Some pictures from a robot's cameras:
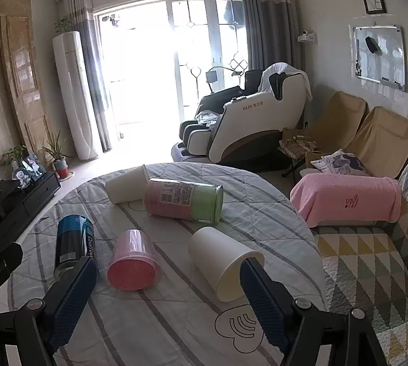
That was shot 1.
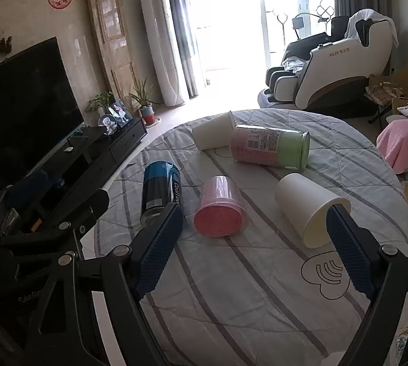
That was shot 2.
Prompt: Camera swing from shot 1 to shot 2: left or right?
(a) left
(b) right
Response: a

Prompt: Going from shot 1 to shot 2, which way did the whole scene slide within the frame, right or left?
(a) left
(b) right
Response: b

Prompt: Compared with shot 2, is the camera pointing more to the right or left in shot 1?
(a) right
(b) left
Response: a

